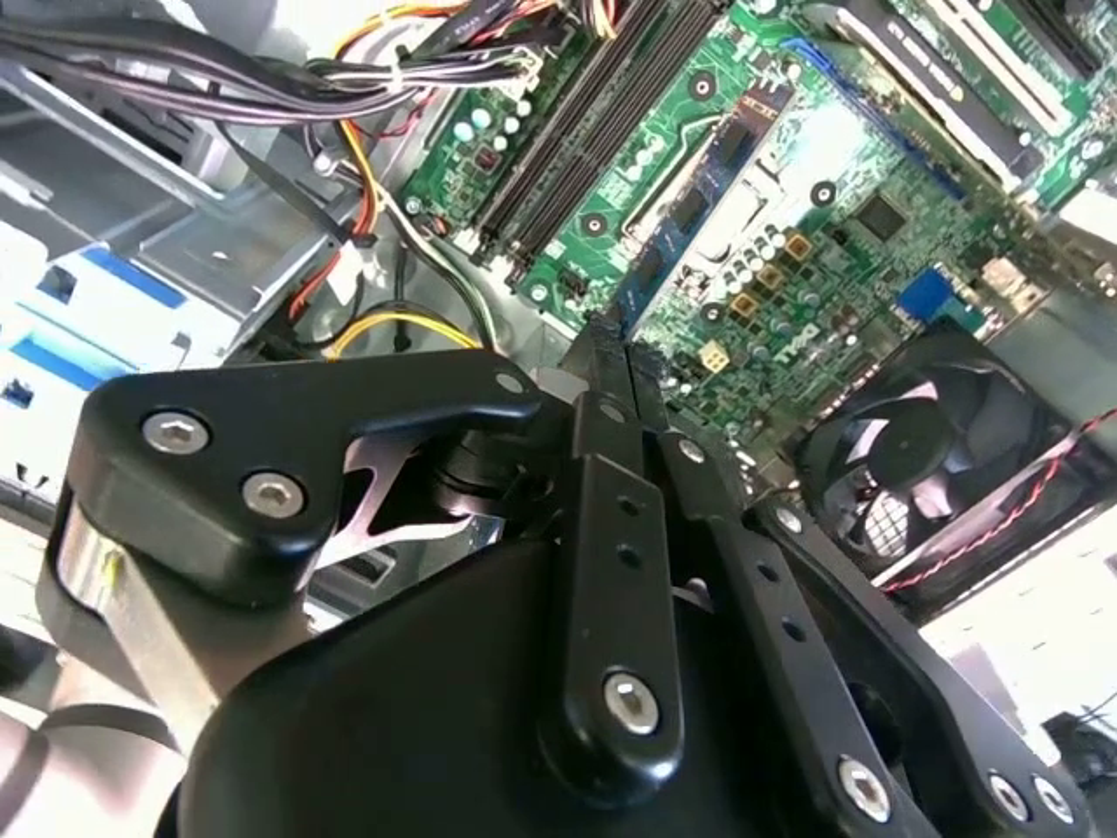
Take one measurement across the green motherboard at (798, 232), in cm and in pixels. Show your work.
True size ≈ 24.6 cm
Endpoints: (433, 232), (1041, 232)
Size in pixels = 1041 - 433 = 608 px
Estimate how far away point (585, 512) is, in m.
0.087
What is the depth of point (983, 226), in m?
0.319
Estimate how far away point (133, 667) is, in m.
0.074
